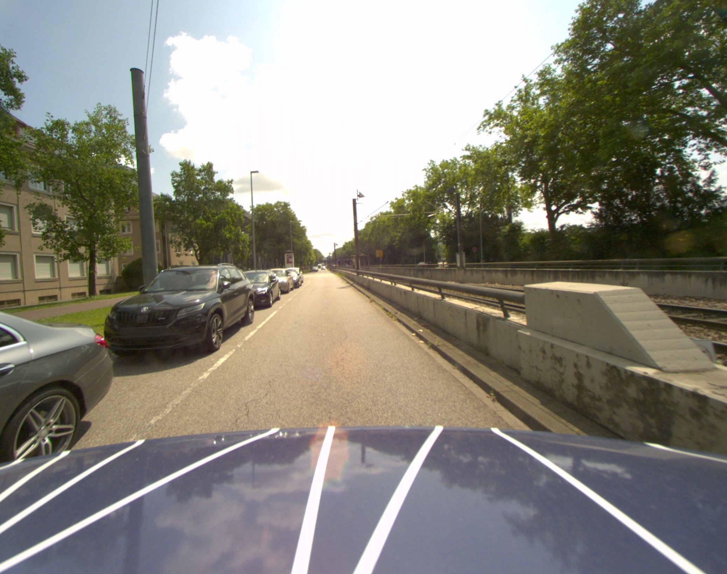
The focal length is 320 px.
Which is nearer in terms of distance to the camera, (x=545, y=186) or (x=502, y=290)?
(x=502, y=290)

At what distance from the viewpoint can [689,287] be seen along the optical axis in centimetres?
1101

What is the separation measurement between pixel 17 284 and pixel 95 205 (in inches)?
321

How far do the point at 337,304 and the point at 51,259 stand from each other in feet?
90.3

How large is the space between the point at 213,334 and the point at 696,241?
26917 mm

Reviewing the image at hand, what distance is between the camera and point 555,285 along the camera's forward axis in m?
16.5

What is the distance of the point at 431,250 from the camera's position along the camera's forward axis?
222 feet

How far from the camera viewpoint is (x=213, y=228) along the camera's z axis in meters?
36.9

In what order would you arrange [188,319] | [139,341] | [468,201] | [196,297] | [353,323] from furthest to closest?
[468,201], [353,323], [196,297], [188,319], [139,341]

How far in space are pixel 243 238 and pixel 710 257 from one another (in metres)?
42.5

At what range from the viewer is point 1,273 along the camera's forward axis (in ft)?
65.6

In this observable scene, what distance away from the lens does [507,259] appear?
38.2 m

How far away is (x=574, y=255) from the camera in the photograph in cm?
2985

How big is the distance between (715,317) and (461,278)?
17.3m

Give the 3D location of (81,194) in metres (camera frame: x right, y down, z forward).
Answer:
(-23.26, -7.54, 23.47)

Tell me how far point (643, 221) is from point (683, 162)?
494 cm

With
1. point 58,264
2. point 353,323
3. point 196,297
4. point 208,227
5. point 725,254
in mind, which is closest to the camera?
point 196,297

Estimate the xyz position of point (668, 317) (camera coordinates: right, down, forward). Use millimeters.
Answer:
(8064, 786, 9487)

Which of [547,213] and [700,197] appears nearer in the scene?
[700,197]

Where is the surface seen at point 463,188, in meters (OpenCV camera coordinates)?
(14.43, -14.61, 48.11)

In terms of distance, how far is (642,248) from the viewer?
2377 cm

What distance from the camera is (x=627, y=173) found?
22.5 m

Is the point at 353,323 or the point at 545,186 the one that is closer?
the point at 353,323
